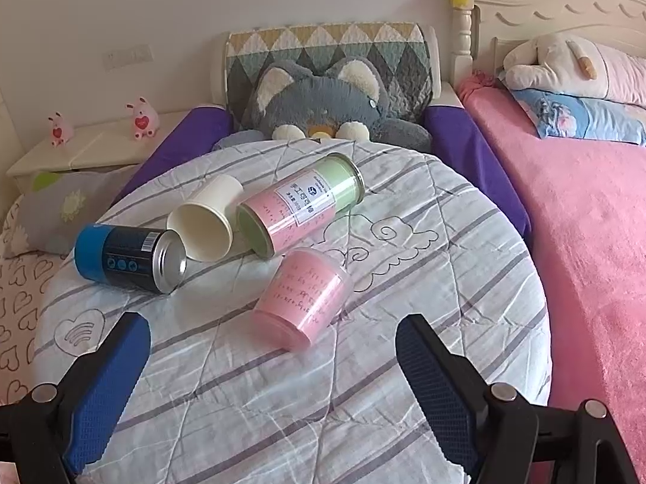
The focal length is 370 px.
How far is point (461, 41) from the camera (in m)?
1.036
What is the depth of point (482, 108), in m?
0.962
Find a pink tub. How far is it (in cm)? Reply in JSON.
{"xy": [302, 297], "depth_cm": 28.0}
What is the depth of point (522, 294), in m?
0.294
